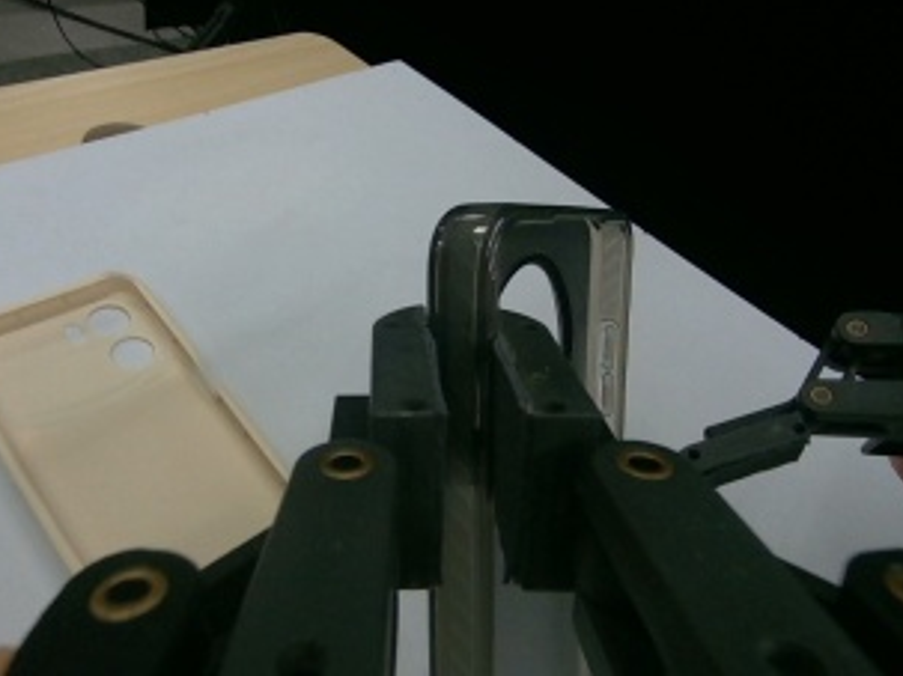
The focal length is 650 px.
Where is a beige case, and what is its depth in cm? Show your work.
Pixel: (144, 469)
Edge pixels: (20, 484), (202, 370)
Size in pixels = sqrt((202 - 20)**2 + (484 - 370)**2) = 215 px
Real size ~ 8.1 cm
Distance from the camera = focal length * real size / size in pixels = 650 * 8.1 / 215 = 24.5 cm
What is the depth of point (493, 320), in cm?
10.6
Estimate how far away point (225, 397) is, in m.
0.277
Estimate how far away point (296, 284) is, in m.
0.340
